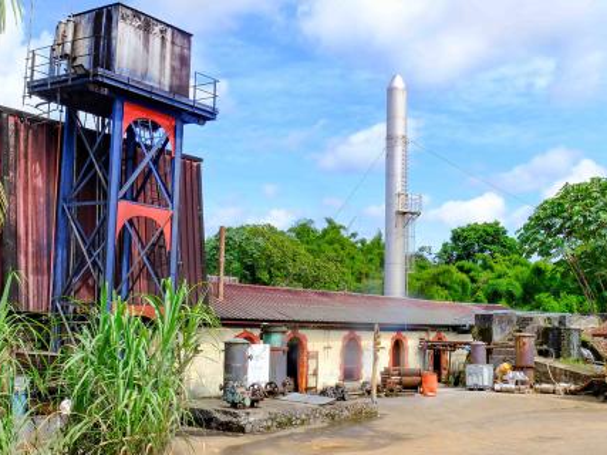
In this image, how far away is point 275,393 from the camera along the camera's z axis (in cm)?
2400

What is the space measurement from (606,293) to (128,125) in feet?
116

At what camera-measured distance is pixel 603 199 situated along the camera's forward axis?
150 ft

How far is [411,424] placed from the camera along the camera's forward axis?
73.5ft

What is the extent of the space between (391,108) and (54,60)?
116ft

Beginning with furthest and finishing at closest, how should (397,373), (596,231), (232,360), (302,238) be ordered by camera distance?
(302,238)
(596,231)
(397,373)
(232,360)

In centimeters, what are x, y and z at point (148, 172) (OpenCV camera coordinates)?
(-444, -157, 2500)

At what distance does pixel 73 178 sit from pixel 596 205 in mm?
30900

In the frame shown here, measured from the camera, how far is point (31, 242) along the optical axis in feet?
73.7

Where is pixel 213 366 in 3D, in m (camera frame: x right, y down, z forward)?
(-2.65, 4.10, 25.86)

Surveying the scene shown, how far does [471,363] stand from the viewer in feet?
112

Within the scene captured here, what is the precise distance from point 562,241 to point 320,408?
28.0m

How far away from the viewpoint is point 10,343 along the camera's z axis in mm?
8702

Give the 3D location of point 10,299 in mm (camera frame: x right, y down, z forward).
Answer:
(-7333, 1799, 21705)

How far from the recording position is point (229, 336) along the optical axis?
2654 cm

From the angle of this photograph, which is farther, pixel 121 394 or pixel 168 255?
pixel 168 255

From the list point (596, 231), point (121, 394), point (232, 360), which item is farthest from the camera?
point (596, 231)

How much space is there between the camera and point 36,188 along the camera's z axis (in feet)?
74.7

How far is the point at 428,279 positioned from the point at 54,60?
43.4m

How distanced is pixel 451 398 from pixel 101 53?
16.1 meters

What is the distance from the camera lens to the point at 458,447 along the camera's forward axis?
59.9 feet

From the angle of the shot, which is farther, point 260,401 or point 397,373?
point 397,373
